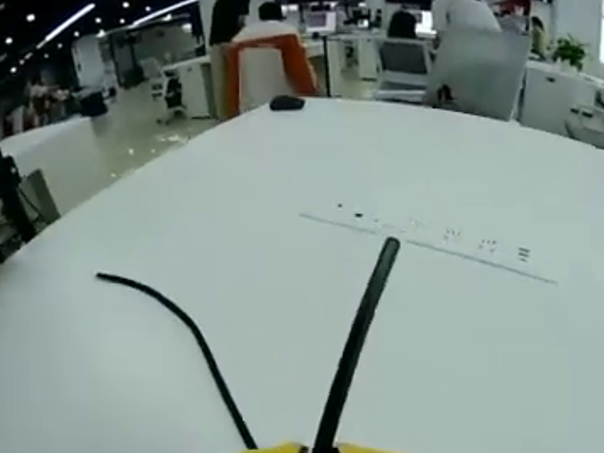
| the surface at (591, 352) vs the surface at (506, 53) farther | the surface at (506, 53) |
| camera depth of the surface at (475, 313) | 0.28 m |
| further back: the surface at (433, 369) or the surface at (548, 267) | the surface at (548, 267) |
